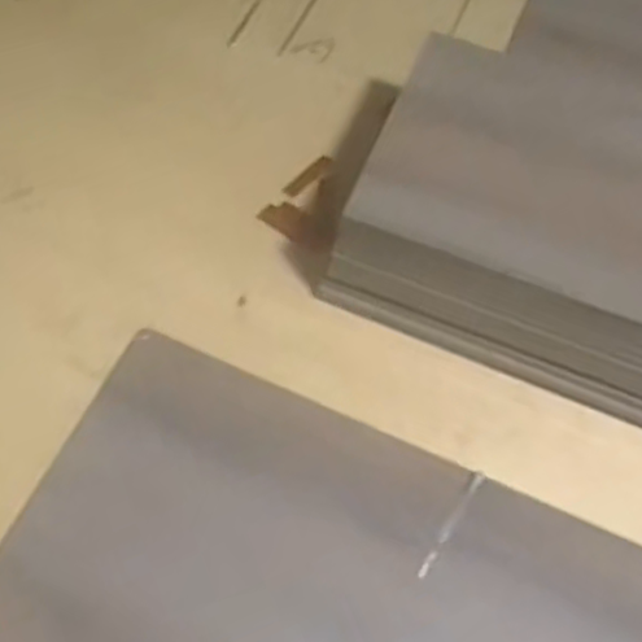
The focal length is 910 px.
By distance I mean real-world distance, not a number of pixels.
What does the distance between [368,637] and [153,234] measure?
371 mm

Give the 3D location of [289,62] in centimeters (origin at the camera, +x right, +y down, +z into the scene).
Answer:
(-3.2, -27.0, 93.2)

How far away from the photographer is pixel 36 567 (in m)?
0.60

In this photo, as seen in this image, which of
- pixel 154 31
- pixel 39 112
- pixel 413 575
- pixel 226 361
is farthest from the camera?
pixel 154 31

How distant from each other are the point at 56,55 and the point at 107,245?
255 millimetres

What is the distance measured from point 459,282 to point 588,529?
0.662ft

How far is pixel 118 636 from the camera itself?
58.1 cm

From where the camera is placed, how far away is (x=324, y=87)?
3.000ft

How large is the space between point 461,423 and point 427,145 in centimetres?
22.4

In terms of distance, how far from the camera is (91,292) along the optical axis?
0.73 metres

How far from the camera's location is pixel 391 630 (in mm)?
620

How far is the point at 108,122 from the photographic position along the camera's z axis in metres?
0.84

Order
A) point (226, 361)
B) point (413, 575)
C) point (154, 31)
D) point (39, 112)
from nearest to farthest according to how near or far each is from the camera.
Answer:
point (413, 575) < point (226, 361) < point (39, 112) < point (154, 31)

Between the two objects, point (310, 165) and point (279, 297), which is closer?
point (279, 297)

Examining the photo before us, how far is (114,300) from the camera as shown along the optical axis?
734 millimetres

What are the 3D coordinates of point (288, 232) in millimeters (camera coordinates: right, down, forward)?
(-29, -78, 799)

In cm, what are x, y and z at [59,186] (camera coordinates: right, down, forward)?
(-23.2, -11.9, 78.4)

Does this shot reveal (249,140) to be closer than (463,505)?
No

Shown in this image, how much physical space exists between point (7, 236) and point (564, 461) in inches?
19.27

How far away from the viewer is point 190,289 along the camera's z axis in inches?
29.77

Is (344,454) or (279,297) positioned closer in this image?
(344,454)

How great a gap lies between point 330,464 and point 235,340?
0.14 meters

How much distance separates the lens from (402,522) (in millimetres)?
661
